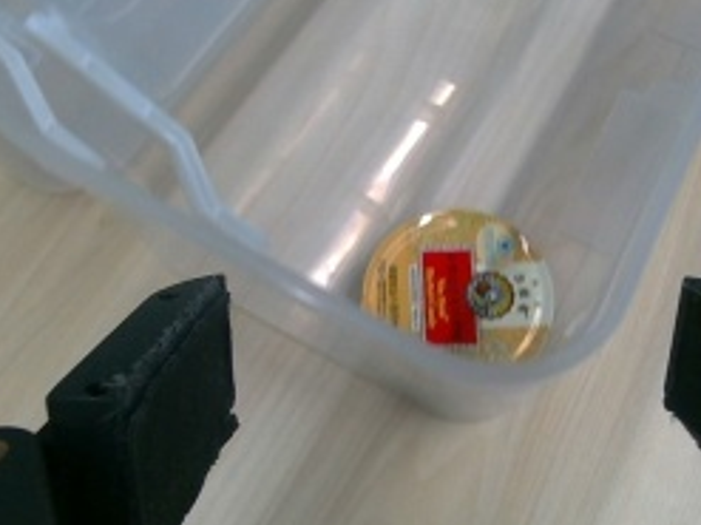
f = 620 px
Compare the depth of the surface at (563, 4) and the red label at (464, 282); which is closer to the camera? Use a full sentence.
Between the surface at (563, 4) and the red label at (464, 282), the lens is nearest to the red label at (464, 282).
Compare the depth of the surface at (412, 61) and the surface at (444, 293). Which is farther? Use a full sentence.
When the surface at (412, 61) and the surface at (444, 293) are compared by camera distance, the farther is the surface at (412, 61).
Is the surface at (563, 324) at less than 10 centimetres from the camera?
no
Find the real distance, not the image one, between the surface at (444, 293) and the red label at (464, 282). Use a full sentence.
In the real scene, the surface at (444, 293) and the red label at (464, 282) are separated by 0.9 centimetres, point to point.
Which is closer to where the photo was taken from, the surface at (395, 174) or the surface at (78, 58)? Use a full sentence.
For the surface at (395, 174) versus the surface at (78, 58), closer to the camera is the surface at (78, 58).
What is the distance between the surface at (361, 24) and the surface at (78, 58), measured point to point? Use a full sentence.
Going straight from the surface at (361, 24) to the surface at (78, 58) covers 19.5 centimetres.
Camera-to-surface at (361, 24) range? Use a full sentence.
In this image, the depth of the surface at (361, 24) is roughly 31.1 centimetres.
